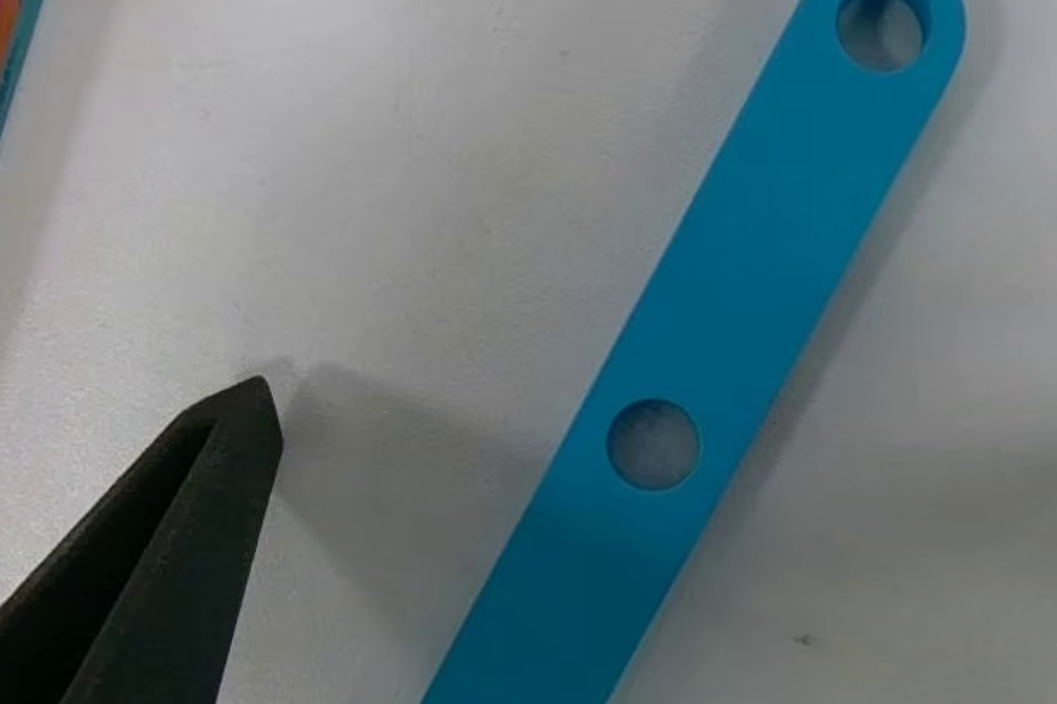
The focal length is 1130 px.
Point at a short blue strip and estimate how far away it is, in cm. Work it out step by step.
Position in the image: (656, 438)
Endpoints: (587, 393), (735, 473)
Apparent size = √((735 − 587)² + (473 − 393)²) = 168 px
Physical size ≈ 1.8 cm
Distance from the camera = focal length × physical size ÷ apparent size = 1130 × 1.8 ÷ 168 = 12.1 cm
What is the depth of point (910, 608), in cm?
13.2
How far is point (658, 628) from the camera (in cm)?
13.2
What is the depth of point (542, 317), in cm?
13.1
